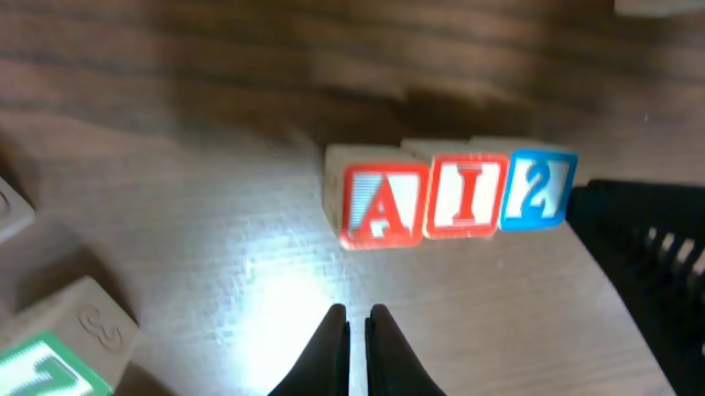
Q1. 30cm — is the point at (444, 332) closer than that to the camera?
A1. Yes

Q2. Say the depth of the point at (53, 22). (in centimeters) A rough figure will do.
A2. 10

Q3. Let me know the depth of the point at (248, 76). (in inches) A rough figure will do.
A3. 5

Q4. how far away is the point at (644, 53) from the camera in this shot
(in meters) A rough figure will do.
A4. 0.16

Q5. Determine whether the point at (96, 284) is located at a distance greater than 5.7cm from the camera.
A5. Yes

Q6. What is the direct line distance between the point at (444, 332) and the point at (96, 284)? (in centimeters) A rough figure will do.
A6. 15

